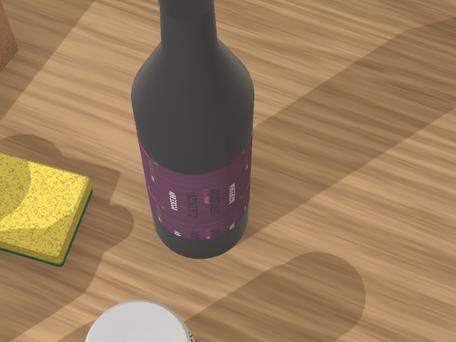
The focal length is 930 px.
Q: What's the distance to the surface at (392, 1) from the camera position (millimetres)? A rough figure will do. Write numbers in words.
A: Eight hundred thirty millimetres
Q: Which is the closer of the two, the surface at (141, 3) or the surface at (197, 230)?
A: The surface at (197, 230)
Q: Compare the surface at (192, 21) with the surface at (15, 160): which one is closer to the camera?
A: The surface at (192, 21)
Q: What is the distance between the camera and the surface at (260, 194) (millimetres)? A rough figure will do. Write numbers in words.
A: Seven hundred forty-six millimetres
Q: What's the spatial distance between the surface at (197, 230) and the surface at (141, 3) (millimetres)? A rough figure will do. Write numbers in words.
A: Two hundred fifty-six millimetres
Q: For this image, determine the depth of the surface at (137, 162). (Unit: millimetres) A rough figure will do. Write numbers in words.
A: Seven hundred fifty-nine millimetres
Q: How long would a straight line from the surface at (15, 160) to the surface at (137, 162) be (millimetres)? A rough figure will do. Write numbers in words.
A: Ninety-eight millimetres
